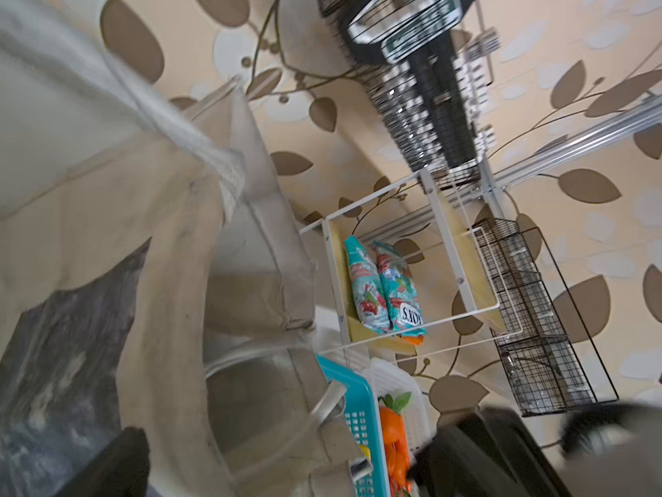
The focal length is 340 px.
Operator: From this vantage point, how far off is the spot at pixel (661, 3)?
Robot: The camera is 0.583 m from the spot at pixel (661, 3).
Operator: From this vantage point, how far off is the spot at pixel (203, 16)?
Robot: The camera is 0.427 m from the spot at pixel (203, 16).
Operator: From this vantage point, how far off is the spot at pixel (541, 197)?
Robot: The camera is 0.860 m from the spot at pixel (541, 197).
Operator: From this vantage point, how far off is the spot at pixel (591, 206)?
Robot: The camera is 0.808 m from the spot at pixel (591, 206).
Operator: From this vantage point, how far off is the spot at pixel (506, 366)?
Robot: The camera is 0.695 m from the spot at pixel (506, 366).
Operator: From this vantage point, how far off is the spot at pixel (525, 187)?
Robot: The camera is 0.883 m from the spot at pixel (525, 187).
